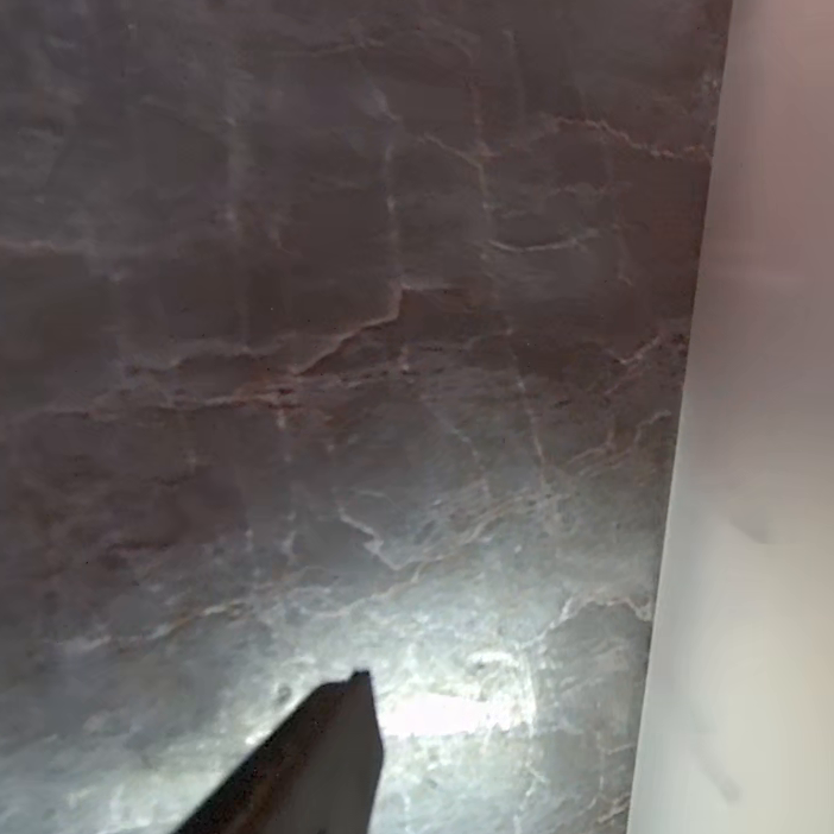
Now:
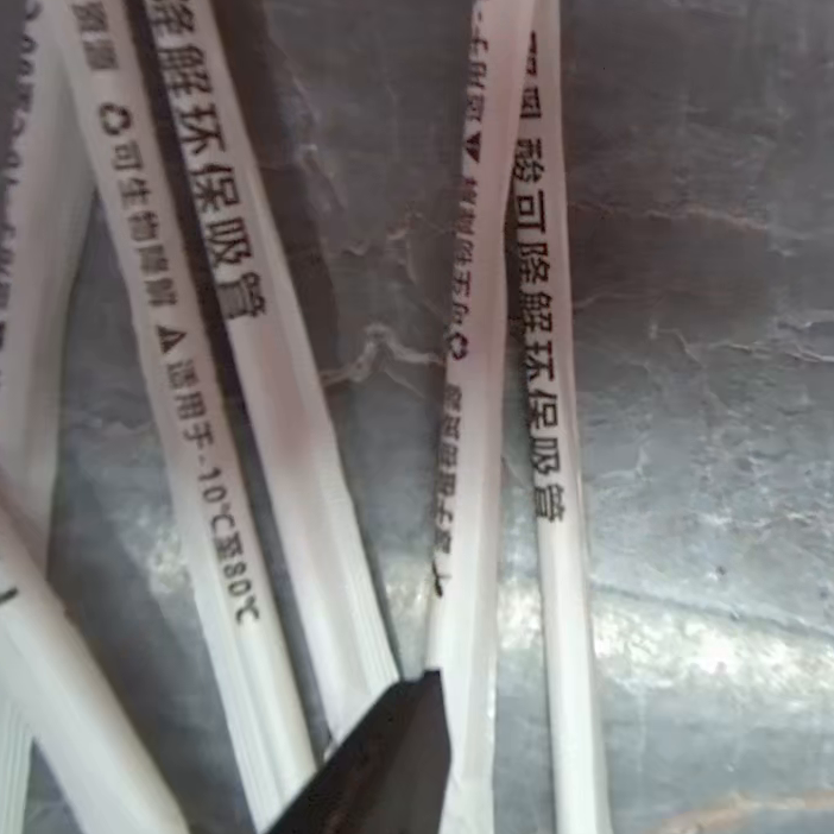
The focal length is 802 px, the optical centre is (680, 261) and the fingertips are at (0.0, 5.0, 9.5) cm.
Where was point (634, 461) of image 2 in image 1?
out of view
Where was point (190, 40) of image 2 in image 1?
out of view
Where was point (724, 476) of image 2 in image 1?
[83, 585]
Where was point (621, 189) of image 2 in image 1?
out of view
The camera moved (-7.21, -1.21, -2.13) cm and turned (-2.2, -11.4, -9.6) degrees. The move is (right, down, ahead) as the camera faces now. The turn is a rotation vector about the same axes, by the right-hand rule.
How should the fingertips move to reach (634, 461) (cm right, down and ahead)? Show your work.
In image 1: out of view, so can't triangulate
Depth by eye ≈ 14.3 cm
Right of the camera ≈ -0.8 cm
Down from the camera ≈ 3.4 cm
From the fingertips = (right, down, depth) − fingertips = (-0.8, 3.4, 14.3) − (0.0, 5.0, 9.5) = (-0.8, -1.6, 4.8) cm
Between the fingers? no
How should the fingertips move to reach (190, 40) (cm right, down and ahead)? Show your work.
In image 1: out of view, so can't triangulate
Depth by eye ≈ 11.1 cm
Right of the camera ≈ -6.8 cm
Down from the camera ≈ -2.9 cm
From the fingertips = (right, down, depth) − fingertips = (-6.8, -2.9, 11.1) − (0.0, 5.0, 9.5) = (-6.8, -7.9, 1.6) cm
Between the fingers? no
